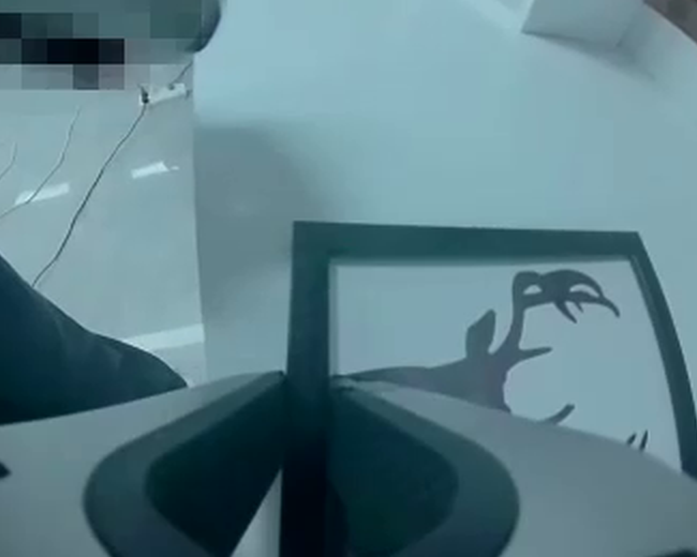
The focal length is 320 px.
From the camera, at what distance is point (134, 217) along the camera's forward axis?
99.6 centimetres

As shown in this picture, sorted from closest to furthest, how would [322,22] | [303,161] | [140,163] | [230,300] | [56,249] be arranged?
[230,300] → [303,161] → [322,22] → [56,249] → [140,163]

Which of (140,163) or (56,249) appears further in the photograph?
(140,163)

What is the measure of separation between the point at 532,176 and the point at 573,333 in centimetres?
10.0

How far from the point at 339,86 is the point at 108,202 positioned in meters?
1.21

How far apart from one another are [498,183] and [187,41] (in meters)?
0.18

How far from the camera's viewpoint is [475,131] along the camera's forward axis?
0.20 metres

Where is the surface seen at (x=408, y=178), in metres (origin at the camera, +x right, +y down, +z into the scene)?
(0.035, -0.056, 0.179)

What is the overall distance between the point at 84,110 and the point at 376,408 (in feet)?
6.17

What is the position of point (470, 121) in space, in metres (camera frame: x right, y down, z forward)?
(0.090, -0.108, 0.208)

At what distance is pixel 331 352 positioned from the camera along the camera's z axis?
0.14 meters

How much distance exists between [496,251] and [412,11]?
0.976 ft

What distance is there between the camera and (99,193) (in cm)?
100.6

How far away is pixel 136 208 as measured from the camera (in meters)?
1.01

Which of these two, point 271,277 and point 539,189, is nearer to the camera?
point 271,277

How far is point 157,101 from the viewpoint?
3.985ft

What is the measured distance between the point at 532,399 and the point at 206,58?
1.036ft

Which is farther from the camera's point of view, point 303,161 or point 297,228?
point 303,161

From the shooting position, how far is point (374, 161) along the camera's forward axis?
0.18 metres

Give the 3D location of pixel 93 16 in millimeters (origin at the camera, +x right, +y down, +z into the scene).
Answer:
(-74, -74, 57)

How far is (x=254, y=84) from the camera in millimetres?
199

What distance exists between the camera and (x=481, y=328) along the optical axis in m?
0.15

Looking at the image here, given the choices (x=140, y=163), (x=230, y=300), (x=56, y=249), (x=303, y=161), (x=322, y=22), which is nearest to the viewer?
(x=230, y=300)
